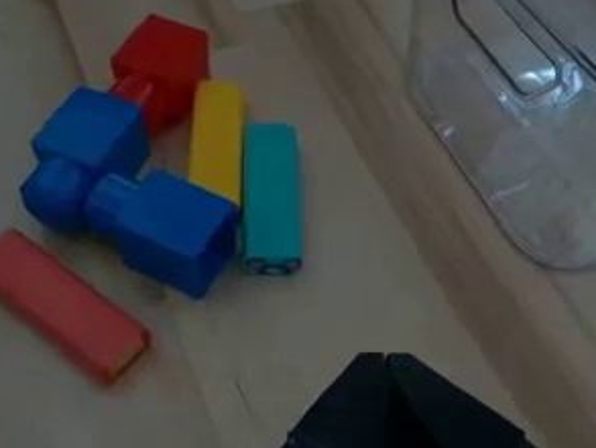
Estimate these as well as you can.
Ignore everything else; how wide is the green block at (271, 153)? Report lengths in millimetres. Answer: 25 millimetres, roughly.
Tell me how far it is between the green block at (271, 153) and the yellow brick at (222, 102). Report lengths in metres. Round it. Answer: About 0.04 metres apart.
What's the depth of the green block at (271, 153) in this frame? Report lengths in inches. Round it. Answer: Roughly 12 inches from the viewpoint.
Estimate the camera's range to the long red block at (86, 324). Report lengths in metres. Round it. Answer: That's 0.25 metres.
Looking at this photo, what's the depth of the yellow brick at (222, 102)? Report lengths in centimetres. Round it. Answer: Approximately 31 centimetres.
